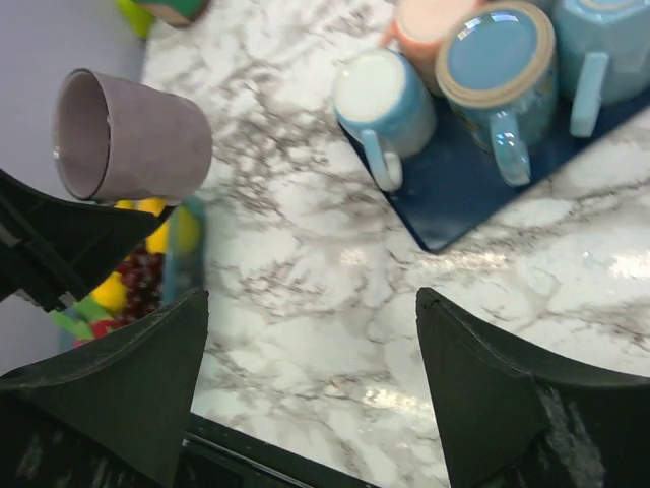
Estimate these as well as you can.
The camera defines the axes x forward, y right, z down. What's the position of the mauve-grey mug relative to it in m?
(0.261, -0.129, -0.069)
